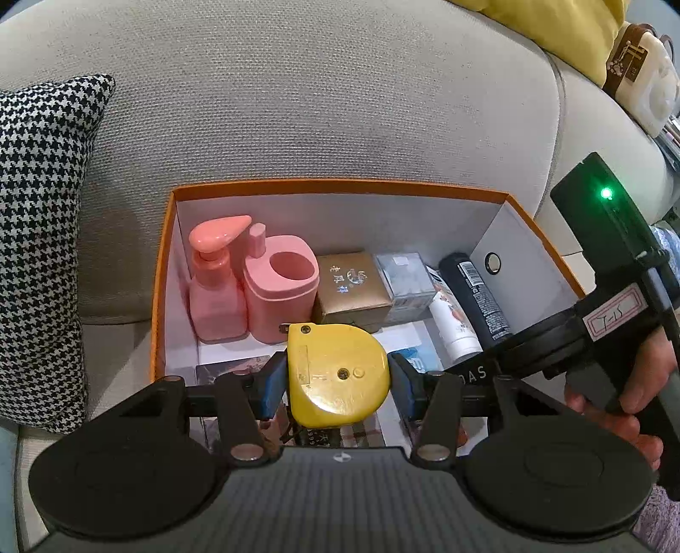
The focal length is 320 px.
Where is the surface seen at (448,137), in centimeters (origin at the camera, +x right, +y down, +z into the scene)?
(9.2, -12.7, 24.0)

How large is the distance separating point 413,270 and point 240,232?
0.478 feet

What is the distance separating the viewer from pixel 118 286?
0.686ft

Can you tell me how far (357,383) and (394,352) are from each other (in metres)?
0.023

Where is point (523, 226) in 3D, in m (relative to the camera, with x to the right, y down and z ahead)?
(0.162, -0.052, 0.246)

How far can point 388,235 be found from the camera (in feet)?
0.845

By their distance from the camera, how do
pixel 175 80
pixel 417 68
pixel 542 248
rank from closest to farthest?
1. pixel 175 80
2. pixel 417 68
3. pixel 542 248

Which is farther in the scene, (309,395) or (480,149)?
(480,149)

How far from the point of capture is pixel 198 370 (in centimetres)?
19.4

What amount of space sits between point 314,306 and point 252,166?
0.362 ft

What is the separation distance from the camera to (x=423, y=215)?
0.821 feet

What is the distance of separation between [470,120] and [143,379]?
342mm

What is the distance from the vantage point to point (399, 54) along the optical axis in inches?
7.45

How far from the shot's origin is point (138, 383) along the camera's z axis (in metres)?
0.196

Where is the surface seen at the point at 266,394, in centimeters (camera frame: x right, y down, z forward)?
(-2.4, 3.6, 9.9)

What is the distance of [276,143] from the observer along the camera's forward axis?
19.8 centimetres

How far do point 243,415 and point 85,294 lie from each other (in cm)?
22.0

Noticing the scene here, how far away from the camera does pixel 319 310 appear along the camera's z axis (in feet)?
0.751

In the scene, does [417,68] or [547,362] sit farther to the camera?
[417,68]

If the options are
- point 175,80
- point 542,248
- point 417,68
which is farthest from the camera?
point 542,248

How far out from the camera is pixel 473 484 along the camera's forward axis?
0.048m

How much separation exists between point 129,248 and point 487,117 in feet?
1.050

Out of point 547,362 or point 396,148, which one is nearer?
point 547,362
